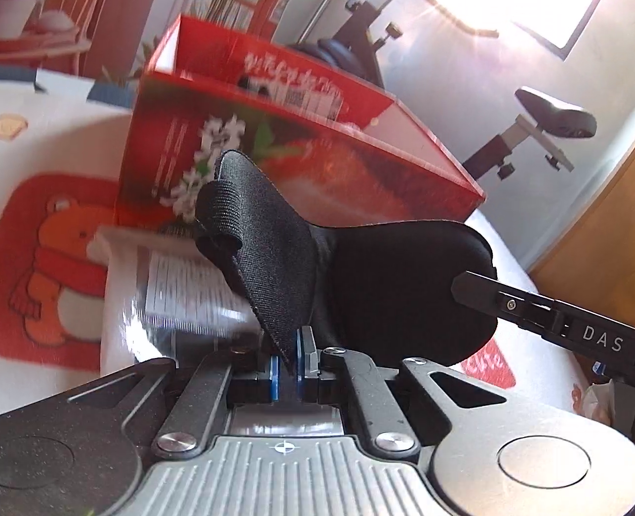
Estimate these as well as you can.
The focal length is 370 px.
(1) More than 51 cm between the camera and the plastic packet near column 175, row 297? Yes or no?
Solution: no
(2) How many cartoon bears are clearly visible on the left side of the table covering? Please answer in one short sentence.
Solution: There is one cartoon bear visible.
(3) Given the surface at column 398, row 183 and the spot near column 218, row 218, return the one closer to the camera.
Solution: the spot near column 218, row 218
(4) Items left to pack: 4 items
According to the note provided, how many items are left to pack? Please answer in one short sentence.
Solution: There are 4 items left to pack.
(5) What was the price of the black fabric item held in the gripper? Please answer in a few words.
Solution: Cannot tell from the photo.
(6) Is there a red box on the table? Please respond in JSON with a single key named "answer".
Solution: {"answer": "yes"}
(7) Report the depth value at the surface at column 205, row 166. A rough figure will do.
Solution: roughly 24 cm
